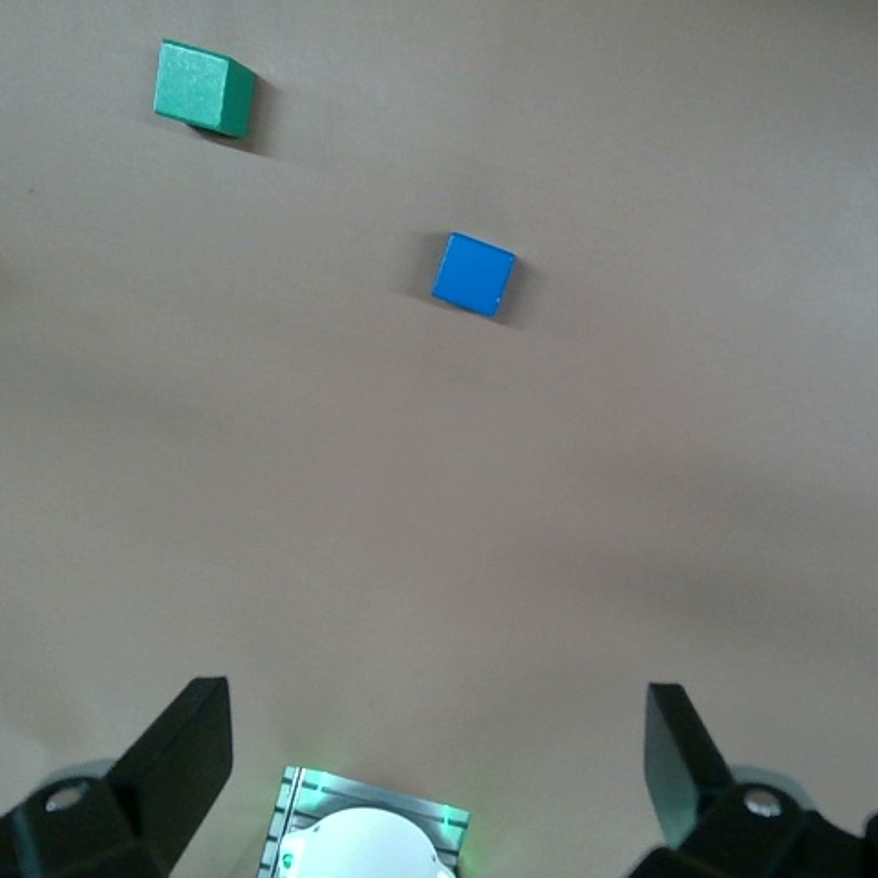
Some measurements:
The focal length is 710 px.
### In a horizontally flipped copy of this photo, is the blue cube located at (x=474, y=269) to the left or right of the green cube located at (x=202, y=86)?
left

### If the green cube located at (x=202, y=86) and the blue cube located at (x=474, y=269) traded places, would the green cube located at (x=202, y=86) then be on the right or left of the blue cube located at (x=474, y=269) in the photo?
right

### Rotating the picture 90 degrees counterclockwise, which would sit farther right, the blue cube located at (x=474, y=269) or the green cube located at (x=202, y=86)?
the blue cube

